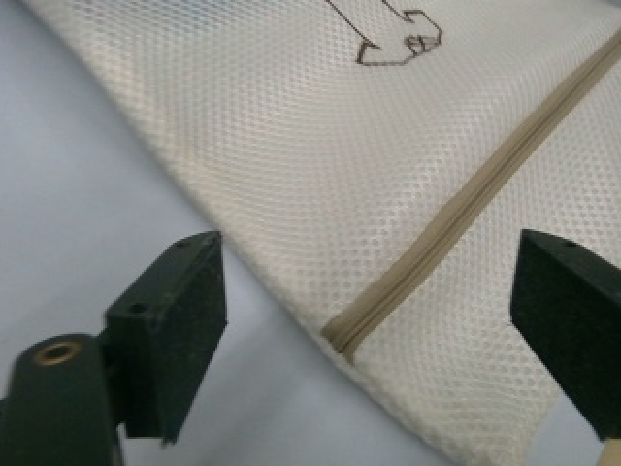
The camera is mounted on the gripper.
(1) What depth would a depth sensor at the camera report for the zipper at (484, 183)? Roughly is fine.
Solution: 19cm.
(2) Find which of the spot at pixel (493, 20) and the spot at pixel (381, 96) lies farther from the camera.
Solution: The spot at pixel (493, 20).
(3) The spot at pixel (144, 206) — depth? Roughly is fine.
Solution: 17cm.
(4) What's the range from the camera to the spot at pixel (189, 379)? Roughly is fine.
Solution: 8cm.
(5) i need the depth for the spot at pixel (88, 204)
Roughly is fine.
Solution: 16cm.
